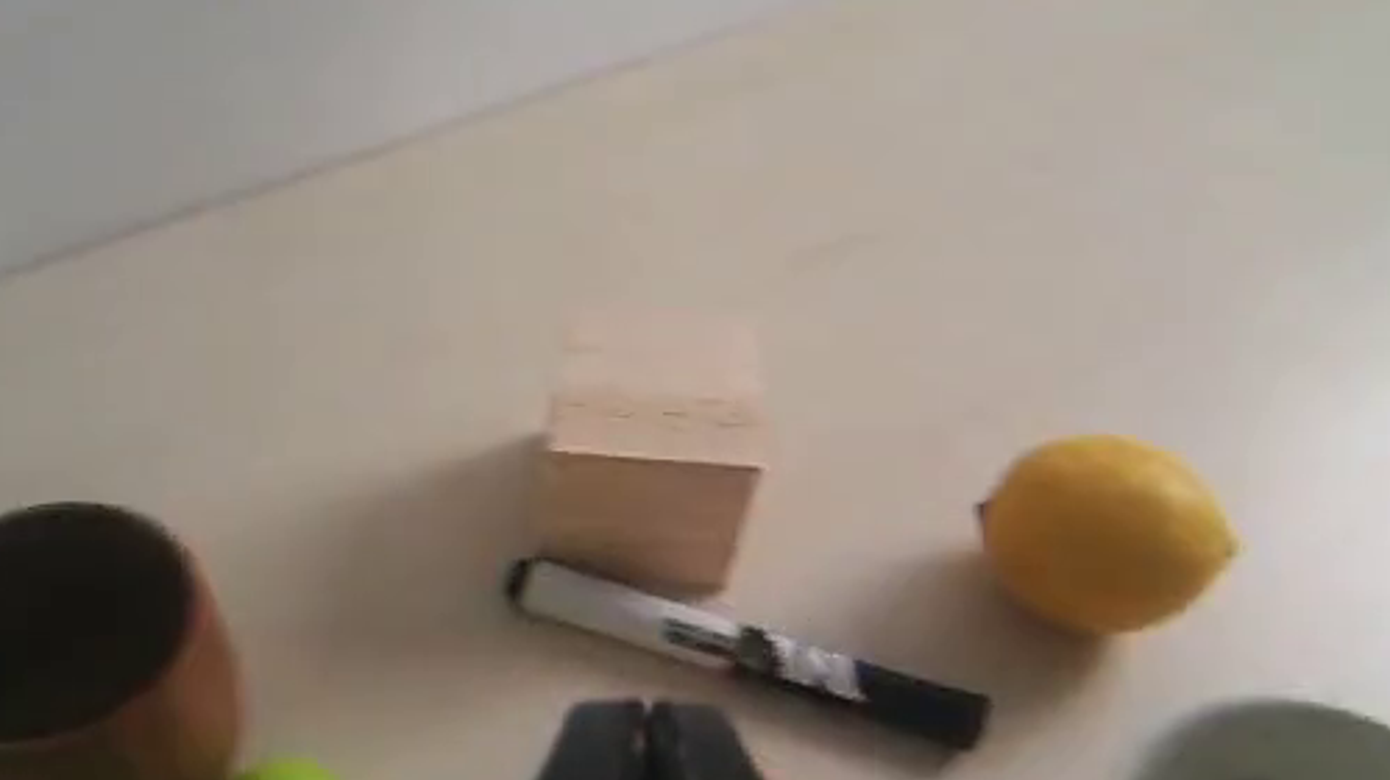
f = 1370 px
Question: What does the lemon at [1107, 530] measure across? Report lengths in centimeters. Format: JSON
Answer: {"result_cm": 6.1}

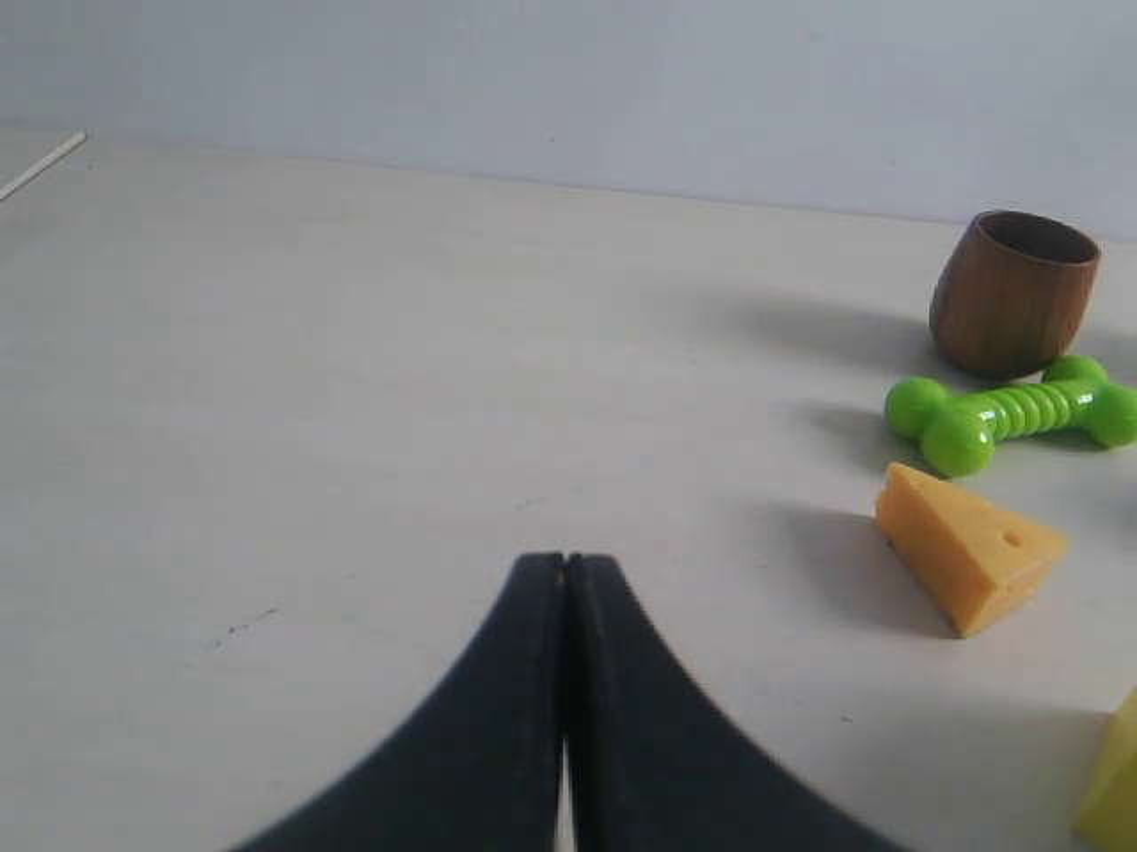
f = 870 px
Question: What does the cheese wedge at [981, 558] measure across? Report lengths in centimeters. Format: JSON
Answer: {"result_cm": 3.5}

